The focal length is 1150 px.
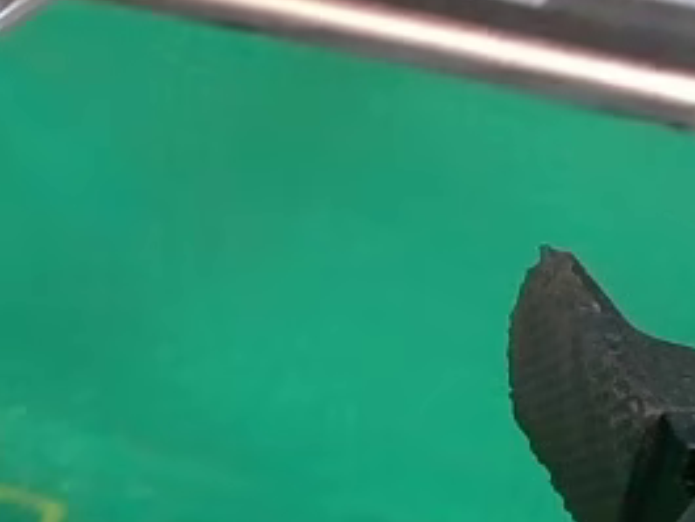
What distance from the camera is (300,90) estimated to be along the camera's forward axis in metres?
0.740

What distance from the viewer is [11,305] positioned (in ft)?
1.782

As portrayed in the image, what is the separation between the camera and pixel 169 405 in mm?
523

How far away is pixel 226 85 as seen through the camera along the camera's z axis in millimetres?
725

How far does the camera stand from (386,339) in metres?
0.592

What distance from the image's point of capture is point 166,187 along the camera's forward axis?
639 mm

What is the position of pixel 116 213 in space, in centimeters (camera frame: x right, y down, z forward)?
(-12.6, -2.6, 61.1)

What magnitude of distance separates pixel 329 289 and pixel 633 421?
474 mm

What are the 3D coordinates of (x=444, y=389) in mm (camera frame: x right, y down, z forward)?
(43, 62, 575)

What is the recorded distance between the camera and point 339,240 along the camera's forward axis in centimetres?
63.8

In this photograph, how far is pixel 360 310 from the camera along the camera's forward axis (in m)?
0.602

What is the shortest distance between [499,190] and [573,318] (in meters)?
0.562

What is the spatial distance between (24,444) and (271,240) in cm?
19.4

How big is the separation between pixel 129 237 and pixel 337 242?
0.114 metres

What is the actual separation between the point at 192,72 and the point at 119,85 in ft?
0.170

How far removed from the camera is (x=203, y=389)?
1.756ft

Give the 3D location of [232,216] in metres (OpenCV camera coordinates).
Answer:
(-0.065, -0.025, 0.632)

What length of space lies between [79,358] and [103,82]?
9.14 inches
